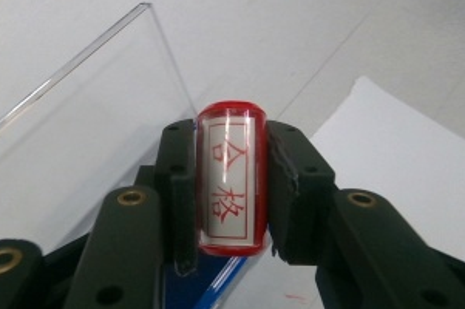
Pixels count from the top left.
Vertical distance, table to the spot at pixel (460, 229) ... 0.00 meters
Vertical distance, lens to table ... 0.21 meters
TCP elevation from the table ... 0.12 meters
